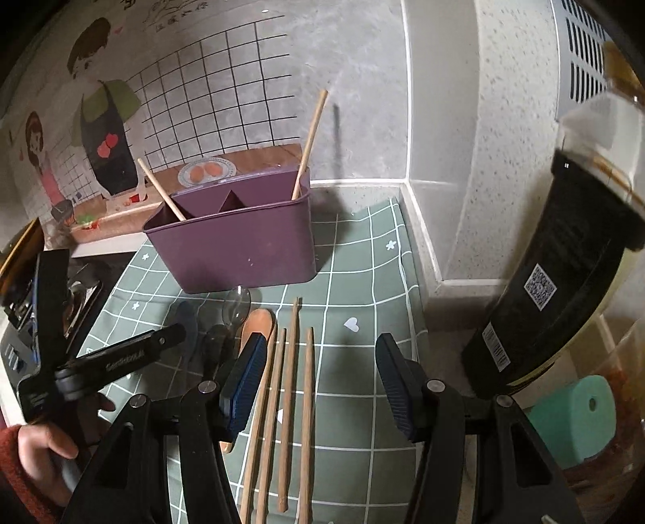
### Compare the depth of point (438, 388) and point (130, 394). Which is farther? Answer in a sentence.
It's point (130, 394).

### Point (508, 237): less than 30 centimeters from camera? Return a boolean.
true

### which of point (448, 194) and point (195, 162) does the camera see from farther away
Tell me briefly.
Point (195, 162), by depth.

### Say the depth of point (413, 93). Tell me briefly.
Close to 22.4 centimeters.

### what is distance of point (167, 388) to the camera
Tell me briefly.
About 19.6 centimeters from the camera.

